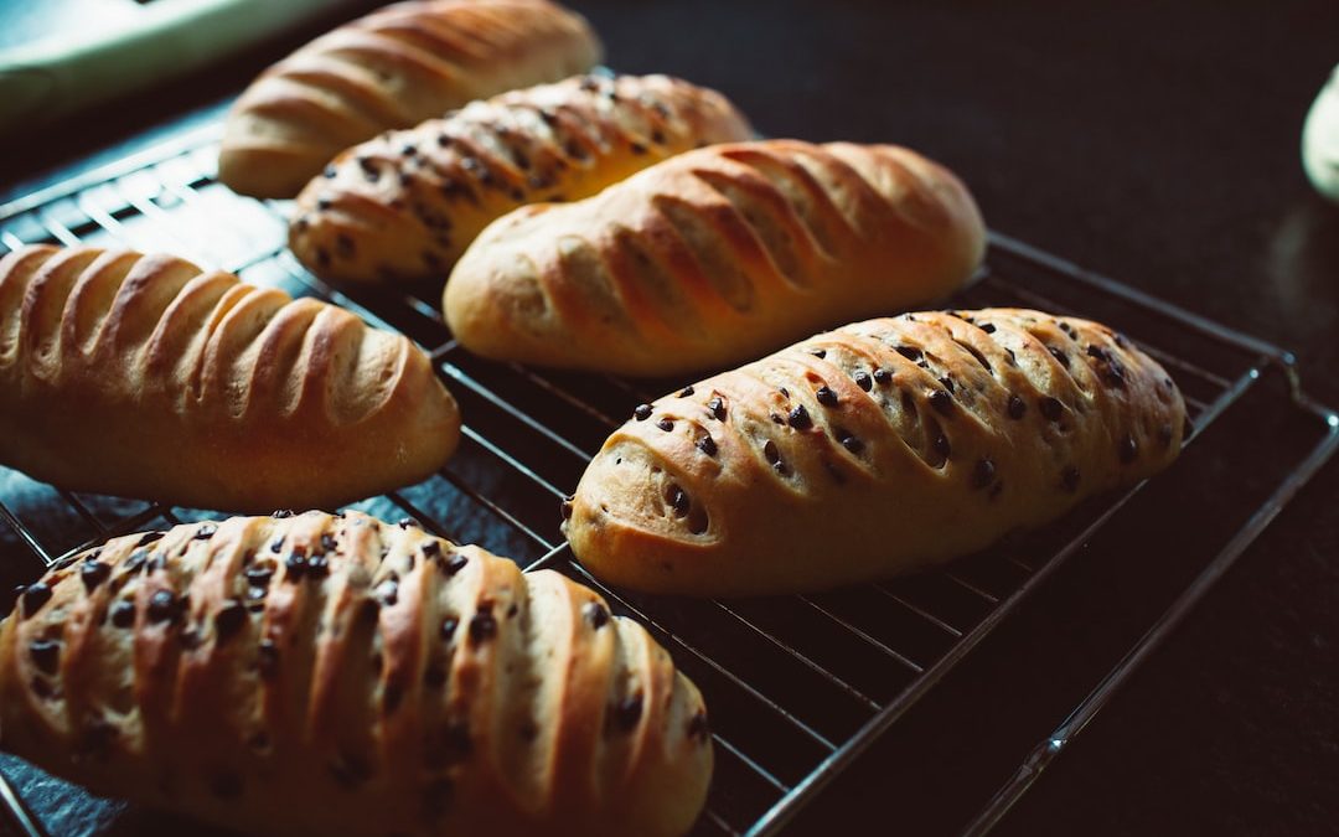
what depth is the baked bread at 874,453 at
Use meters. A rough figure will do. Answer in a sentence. The baked bread at 874,453 sits about 0.44 m away.
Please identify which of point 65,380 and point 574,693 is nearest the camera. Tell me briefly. Point 574,693, I think.
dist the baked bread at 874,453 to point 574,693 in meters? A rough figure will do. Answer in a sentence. The distance is about 0.11 m.
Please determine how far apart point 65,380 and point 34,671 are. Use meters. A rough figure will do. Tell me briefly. Straight line: 0.10 m.
